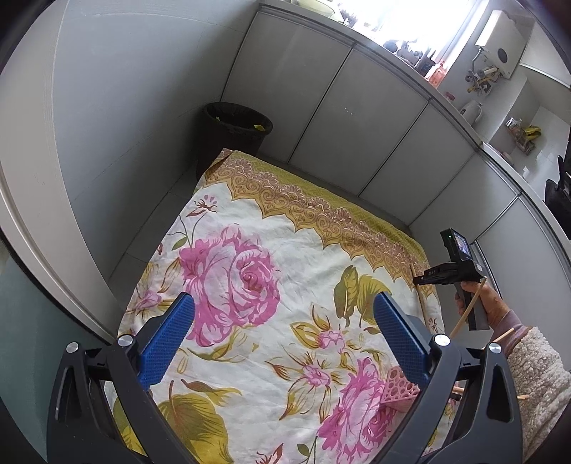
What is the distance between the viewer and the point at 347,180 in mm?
1032

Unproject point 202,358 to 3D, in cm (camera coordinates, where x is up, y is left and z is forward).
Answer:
(-13.7, 9.1, 20.1)

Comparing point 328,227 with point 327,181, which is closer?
point 328,227

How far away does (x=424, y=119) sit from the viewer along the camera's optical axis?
0.736m

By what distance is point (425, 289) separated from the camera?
0.453 metres

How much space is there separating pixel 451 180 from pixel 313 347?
1.166m

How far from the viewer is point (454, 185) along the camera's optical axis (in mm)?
890

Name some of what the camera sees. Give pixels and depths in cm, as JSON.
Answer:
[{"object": "black waste bin", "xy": [234, 131], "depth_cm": 60.5}, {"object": "chopstick", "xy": [421, 298], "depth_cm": 42.9}, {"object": "pink perforated utensil holder", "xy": [398, 387], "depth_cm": 23.2}, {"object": "floral cloth", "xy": [285, 228], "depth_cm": 37.4}]

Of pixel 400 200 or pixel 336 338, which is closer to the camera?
pixel 336 338

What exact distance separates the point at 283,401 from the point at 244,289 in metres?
0.152

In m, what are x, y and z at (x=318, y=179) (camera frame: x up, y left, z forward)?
(0.259, -0.157, 1.035)

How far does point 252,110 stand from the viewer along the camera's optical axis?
0.778 m

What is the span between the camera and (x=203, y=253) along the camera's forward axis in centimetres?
27.9

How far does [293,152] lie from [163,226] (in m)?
0.639

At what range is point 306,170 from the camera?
1018 millimetres

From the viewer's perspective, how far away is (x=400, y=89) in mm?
670

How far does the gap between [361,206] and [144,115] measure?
3.394ft
